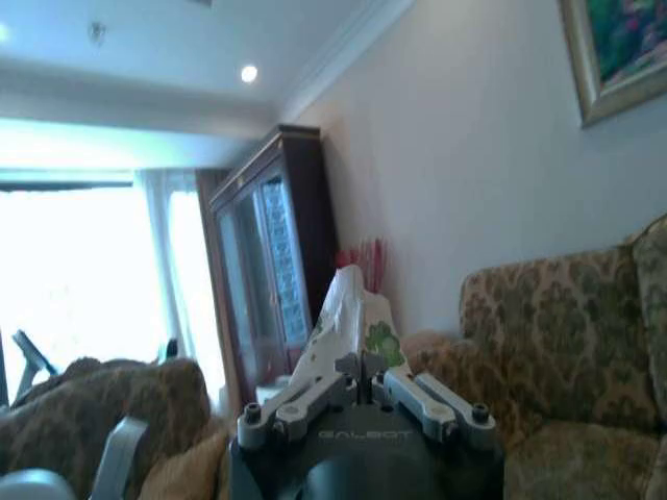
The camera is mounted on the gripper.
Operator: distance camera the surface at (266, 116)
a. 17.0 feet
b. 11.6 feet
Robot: b. 11.6 feet
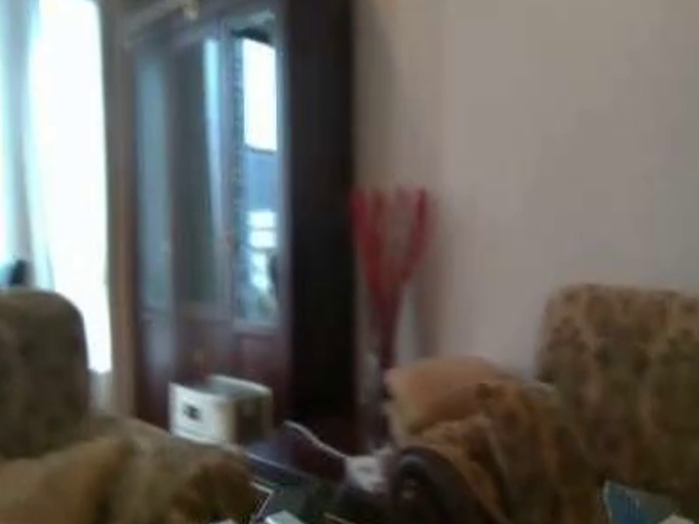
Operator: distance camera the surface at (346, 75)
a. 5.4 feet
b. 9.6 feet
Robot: b. 9.6 feet
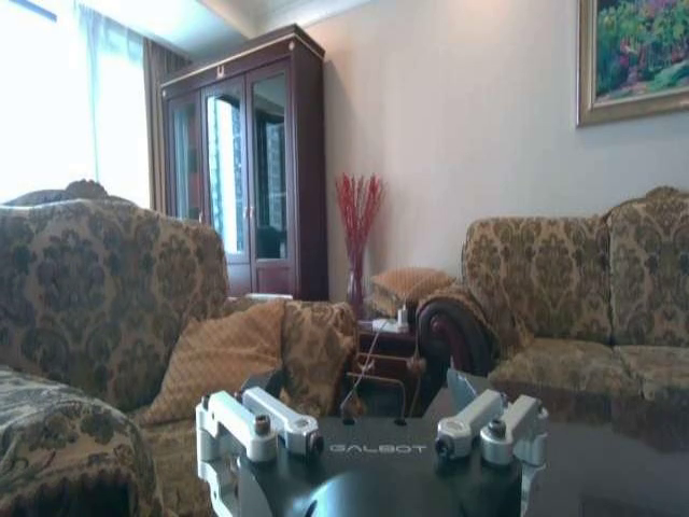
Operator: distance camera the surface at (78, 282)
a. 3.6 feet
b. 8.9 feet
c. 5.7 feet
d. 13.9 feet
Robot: a. 3.6 feet
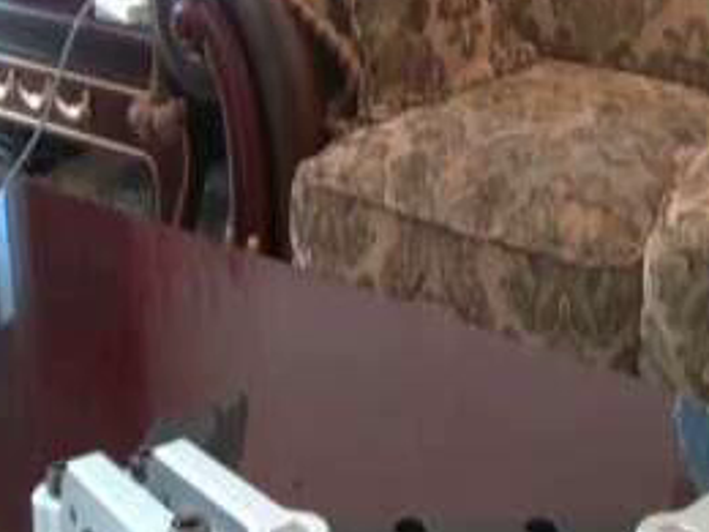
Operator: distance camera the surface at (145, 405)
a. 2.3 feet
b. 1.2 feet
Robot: a. 2.3 feet
